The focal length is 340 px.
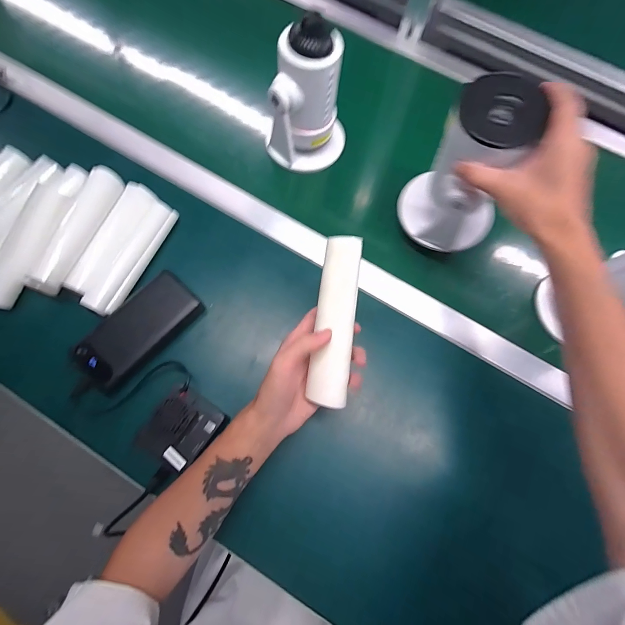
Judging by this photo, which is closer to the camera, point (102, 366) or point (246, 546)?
point (246, 546)

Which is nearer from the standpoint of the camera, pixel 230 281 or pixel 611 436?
pixel 611 436

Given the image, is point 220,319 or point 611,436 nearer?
point 611,436

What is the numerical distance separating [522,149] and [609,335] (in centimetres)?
17.5

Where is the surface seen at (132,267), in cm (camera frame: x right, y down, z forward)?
(-23.5, -5.8, 44.2)

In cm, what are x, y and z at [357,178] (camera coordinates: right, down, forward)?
(12.6, -37.1, 94.1)

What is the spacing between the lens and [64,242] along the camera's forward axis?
0.415m

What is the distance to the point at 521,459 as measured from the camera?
387 millimetres

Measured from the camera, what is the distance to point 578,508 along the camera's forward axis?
1.091ft

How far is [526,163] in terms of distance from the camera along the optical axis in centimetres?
29.9

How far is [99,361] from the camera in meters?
0.400

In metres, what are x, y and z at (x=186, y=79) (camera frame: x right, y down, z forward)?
(-0.593, -1.097, 1.591)

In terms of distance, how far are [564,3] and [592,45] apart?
148 mm

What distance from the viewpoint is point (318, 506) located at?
0.376 meters

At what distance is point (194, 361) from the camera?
430 mm

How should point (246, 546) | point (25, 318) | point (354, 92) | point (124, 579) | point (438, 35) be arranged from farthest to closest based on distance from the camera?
point (354, 92) > point (438, 35) > point (25, 318) > point (246, 546) > point (124, 579)

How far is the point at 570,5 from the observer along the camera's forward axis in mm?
924

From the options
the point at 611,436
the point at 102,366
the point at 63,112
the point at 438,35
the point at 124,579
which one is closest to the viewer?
the point at 611,436

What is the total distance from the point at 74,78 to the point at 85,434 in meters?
0.722

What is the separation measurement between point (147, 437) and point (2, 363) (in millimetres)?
247

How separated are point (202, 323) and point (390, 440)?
0.278 metres

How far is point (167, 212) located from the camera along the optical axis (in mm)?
463

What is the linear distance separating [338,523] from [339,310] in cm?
23.5
